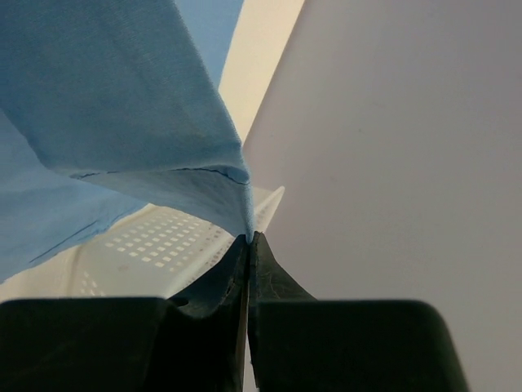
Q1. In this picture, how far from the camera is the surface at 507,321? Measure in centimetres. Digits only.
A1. 46.5

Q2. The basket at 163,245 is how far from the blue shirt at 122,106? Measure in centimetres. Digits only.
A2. 18.6

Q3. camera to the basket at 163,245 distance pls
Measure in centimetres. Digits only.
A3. 29.7

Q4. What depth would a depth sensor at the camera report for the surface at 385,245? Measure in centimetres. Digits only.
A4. 51.5

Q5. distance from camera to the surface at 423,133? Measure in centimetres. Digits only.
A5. 45.8

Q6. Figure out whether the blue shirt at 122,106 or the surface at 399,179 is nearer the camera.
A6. blue shirt at 122,106

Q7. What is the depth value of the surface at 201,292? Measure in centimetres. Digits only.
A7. 8.0

